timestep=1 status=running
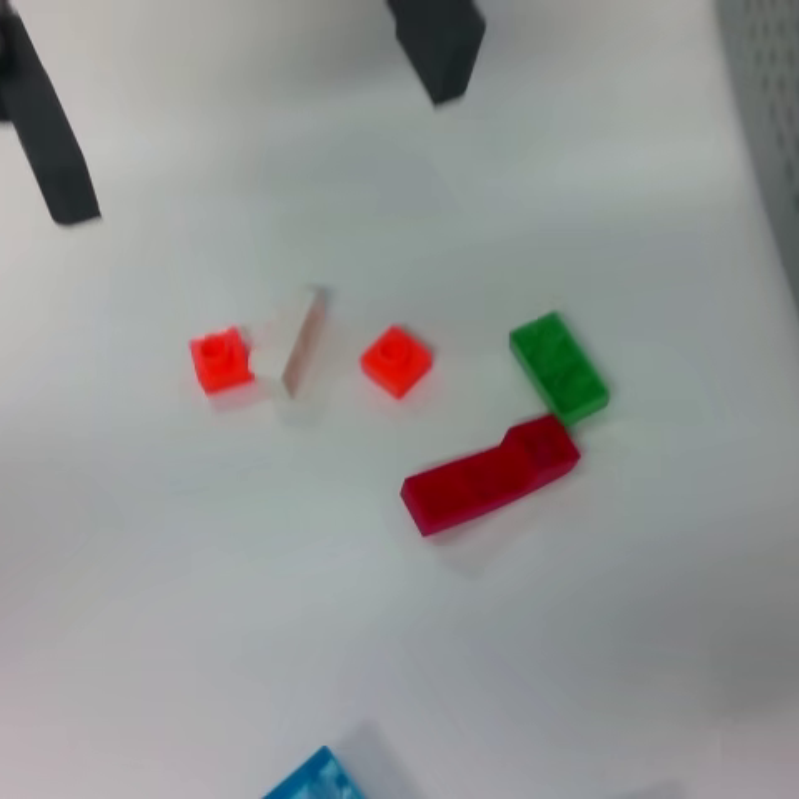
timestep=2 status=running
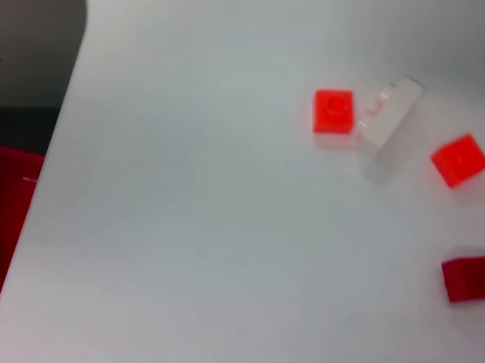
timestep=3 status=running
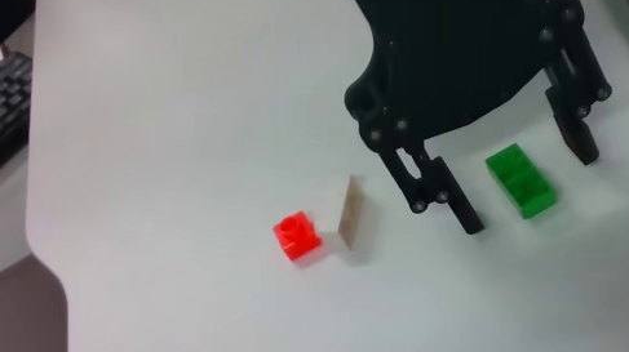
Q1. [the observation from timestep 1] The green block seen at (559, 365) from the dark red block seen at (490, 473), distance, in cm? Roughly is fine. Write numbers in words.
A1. four centimetres

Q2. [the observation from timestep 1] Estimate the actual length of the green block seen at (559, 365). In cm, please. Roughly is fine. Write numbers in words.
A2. three centimetres

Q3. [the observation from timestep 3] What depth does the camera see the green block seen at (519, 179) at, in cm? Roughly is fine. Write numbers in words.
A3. thirty-two centimetres

